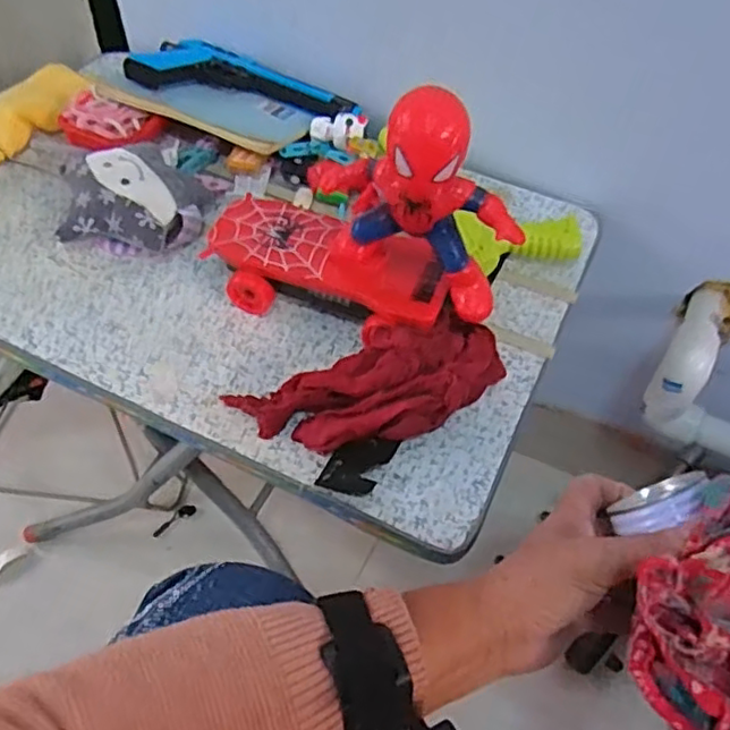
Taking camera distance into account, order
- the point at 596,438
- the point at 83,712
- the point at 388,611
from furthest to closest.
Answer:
the point at 596,438, the point at 388,611, the point at 83,712

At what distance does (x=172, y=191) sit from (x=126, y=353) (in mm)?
157

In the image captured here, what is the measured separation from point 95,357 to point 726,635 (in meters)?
0.446

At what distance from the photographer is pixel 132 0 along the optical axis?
2.492ft

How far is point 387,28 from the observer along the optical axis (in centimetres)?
81.2

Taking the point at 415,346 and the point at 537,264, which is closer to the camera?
the point at 415,346

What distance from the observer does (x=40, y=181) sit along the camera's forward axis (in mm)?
654

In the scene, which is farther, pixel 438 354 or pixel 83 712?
pixel 438 354

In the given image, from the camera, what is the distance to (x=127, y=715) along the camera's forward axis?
0.921 feet

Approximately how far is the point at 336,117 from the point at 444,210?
0.894ft

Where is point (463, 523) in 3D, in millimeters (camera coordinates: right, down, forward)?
(65, 105, 466)

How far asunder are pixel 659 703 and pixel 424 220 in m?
0.305

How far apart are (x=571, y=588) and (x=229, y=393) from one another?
282mm

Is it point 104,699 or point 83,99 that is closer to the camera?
point 104,699

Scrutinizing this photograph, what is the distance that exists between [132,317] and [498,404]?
0.297 meters

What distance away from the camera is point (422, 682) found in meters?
0.335

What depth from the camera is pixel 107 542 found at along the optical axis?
0.898m

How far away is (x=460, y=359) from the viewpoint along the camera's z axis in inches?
20.47

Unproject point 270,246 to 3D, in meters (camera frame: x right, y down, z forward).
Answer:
(-0.074, -0.093, 0.550)

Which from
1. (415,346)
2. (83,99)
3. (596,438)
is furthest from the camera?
(596,438)

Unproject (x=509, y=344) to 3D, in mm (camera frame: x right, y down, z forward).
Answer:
(117, -17, 569)

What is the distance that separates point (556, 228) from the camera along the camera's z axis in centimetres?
60.5

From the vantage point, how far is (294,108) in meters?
0.715
